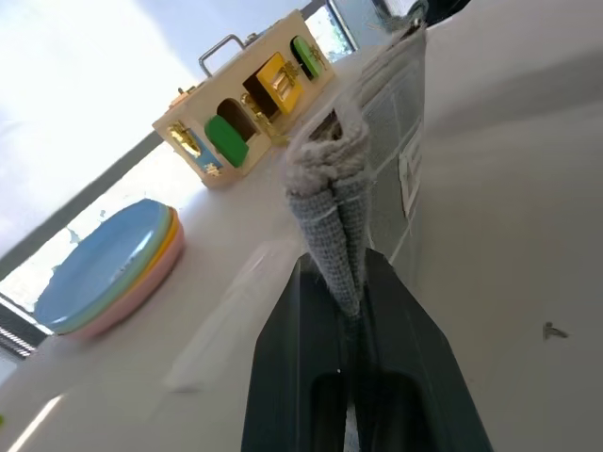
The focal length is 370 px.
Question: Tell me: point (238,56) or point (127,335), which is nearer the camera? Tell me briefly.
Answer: It looks like point (127,335) is nearer.

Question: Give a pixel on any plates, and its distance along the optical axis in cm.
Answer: (103,272), 46.2 centimetres

